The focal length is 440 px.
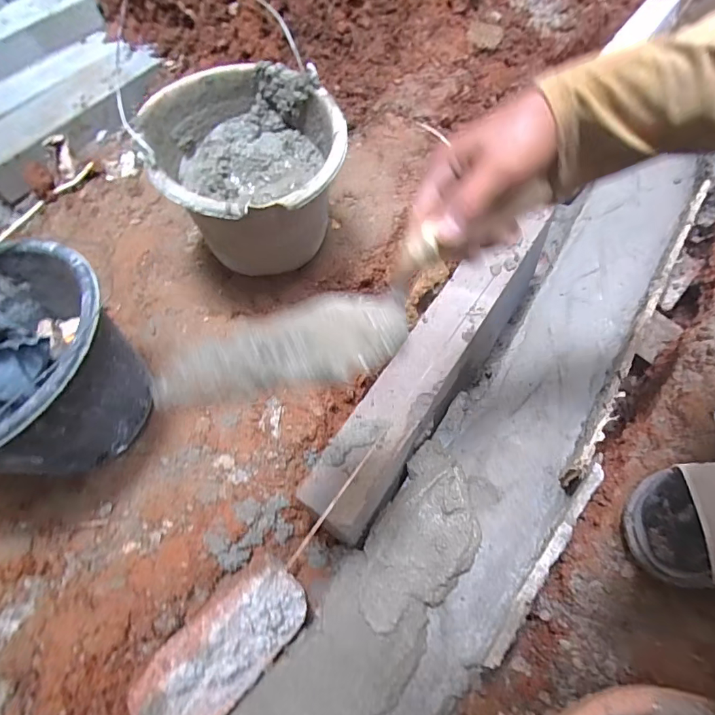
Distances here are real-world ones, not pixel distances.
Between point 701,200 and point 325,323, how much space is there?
2.284 feet

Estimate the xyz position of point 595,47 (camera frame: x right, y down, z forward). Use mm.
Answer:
(605, -790, 1132)

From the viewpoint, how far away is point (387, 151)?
82.0cm

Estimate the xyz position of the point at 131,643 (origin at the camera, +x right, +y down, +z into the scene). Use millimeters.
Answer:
(-242, 306, 477)

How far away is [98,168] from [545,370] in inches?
38.80

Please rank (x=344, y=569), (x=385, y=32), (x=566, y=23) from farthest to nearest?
(x=566, y=23), (x=385, y=32), (x=344, y=569)

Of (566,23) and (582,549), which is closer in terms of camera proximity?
(582,549)

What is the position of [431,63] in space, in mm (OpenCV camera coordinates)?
(151, -601, 909)

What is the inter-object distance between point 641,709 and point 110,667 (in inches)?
19.01

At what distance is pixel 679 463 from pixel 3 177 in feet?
4.211

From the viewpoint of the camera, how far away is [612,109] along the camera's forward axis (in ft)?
0.959

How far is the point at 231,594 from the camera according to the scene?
0.471 metres

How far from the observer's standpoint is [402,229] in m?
0.755

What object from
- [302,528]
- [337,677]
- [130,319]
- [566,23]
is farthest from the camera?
[566,23]

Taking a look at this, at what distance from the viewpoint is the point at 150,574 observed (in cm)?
50.1

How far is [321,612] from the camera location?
493mm

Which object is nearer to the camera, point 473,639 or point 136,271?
point 473,639

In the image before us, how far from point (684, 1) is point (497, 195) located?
52.54 inches

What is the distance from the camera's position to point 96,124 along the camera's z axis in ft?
3.354

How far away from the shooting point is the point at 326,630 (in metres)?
0.475

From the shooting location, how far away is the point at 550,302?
0.690m

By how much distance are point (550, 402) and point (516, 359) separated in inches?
2.99

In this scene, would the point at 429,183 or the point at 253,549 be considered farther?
the point at 253,549
